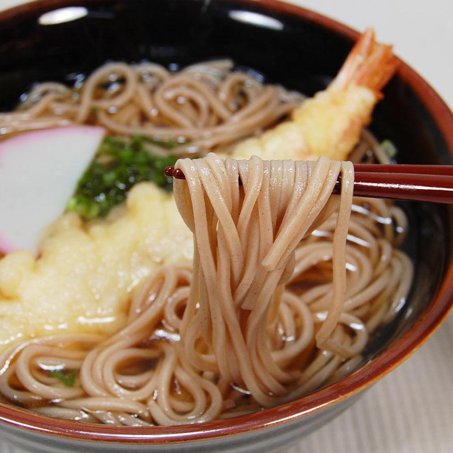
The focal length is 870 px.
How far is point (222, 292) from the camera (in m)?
0.26
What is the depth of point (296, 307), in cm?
30.5
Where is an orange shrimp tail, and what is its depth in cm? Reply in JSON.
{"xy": [367, 64], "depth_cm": 33.8}
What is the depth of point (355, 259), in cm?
32.1
